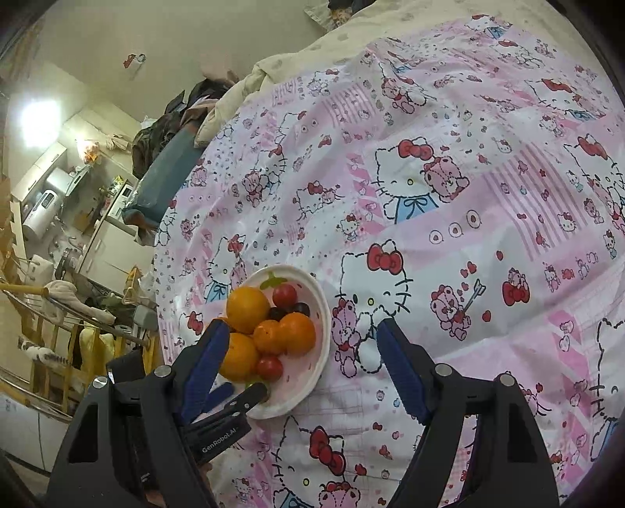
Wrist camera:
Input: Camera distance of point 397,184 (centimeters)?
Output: Around 27.0 centimeters.
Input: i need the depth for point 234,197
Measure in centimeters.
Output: Around 45.7 centimeters.
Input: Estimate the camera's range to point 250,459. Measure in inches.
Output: Around 8.6 inches.
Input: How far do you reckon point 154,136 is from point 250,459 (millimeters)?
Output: Around 1030 millimeters.
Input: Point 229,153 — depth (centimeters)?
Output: Around 58.4 centimeters.
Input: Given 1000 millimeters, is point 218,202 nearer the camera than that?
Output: Yes.
